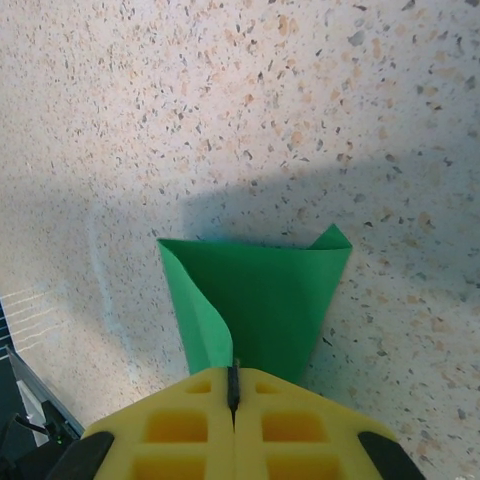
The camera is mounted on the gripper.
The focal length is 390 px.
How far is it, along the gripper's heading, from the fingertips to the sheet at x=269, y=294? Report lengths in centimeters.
Approximately 5.3cm.
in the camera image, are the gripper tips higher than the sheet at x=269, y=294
No.
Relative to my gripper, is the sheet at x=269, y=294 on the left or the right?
Right!
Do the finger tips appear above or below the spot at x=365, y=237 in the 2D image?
Below.
